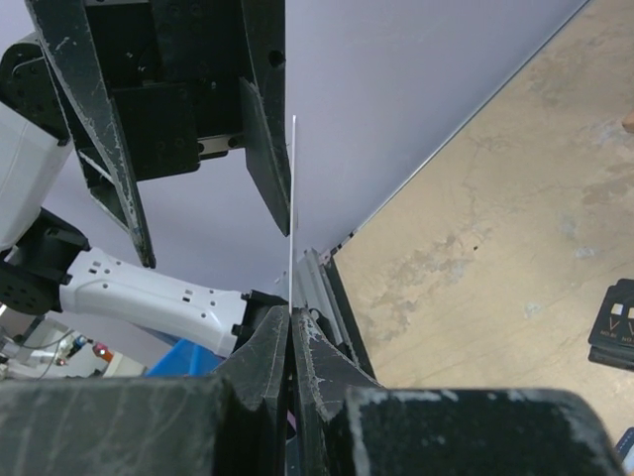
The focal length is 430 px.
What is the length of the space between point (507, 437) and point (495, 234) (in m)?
0.499

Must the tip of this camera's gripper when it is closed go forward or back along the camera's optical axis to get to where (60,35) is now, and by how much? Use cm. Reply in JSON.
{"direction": "forward", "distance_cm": 1.8}

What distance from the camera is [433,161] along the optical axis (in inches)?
26.67

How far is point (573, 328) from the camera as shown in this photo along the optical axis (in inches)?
14.38

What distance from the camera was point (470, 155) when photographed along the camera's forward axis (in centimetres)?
61.5

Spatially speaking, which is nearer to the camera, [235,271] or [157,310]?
[157,310]

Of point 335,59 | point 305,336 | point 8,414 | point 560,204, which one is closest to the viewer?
point 8,414

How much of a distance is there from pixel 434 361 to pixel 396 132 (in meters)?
0.417

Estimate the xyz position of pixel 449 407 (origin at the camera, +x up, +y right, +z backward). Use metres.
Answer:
(-0.013, 0.010, -0.033)

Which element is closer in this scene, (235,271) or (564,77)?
(564,77)

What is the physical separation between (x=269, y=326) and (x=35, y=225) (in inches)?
16.48

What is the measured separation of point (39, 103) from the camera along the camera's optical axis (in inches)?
11.35

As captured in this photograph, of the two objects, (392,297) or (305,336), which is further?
(392,297)

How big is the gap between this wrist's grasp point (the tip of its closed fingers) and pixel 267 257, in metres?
0.663

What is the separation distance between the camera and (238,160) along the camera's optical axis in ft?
2.313

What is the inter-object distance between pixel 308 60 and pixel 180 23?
0.499 meters

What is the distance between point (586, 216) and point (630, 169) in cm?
5.8

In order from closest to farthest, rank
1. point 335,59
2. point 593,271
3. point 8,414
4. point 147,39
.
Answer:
point 8,414 < point 147,39 < point 593,271 < point 335,59

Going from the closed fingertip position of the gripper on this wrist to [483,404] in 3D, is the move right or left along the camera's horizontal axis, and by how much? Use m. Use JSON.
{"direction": "right", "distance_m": 0.021}

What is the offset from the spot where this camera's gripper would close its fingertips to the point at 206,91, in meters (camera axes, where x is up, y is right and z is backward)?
(0.102, -0.047, -0.067)

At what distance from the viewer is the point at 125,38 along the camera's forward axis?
187mm

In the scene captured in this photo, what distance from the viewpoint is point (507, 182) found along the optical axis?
0.527 metres

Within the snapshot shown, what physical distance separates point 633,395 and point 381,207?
47.5cm

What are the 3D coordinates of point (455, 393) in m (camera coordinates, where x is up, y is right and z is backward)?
(-0.012, 0.011, -0.034)

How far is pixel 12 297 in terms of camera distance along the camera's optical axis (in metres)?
0.417

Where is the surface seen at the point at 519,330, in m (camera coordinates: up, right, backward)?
(-0.085, 0.186, -0.401)

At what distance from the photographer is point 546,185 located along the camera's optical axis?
1.568 ft
